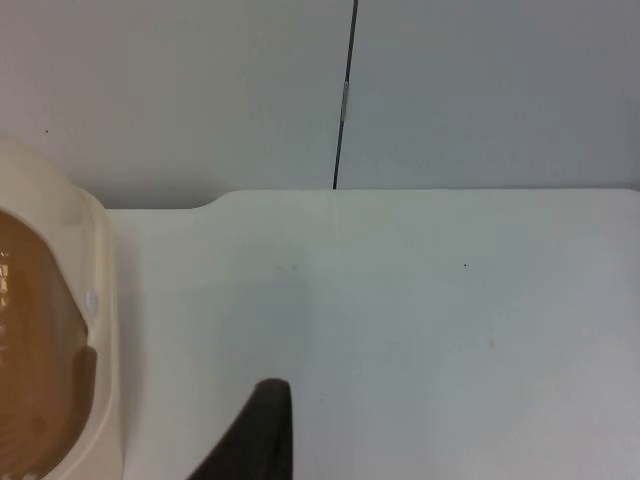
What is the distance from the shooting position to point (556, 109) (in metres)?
0.62

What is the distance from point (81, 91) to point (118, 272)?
0.17 meters

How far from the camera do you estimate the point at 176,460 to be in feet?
1.58

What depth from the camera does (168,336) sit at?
21.76 inches

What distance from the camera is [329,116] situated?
0.60 meters

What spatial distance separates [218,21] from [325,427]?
35.3 cm

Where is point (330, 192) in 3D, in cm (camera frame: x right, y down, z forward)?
(1.3, -7.3, 68.3)

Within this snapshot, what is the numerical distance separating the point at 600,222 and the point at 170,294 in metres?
0.47

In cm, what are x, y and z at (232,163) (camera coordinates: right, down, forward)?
(-9.2, -10.0, 65.0)

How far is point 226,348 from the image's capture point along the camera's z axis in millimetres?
548

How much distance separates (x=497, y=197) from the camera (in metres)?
0.69

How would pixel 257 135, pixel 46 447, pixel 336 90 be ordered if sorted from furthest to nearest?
pixel 257 135, pixel 336 90, pixel 46 447

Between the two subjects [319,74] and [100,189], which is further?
[100,189]

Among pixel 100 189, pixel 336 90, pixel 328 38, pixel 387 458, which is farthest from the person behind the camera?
pixel 100 189

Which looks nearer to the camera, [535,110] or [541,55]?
[541,55]

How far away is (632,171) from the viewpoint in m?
0.70

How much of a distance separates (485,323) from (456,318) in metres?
0.03

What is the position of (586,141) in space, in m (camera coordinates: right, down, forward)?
(0.285, -0.124, 0.656)

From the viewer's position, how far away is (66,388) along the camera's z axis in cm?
36.6

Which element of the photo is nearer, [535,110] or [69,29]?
[69,29]

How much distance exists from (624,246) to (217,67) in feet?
1.50

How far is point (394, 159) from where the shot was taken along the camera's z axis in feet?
2.16

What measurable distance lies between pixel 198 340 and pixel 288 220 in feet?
0.56
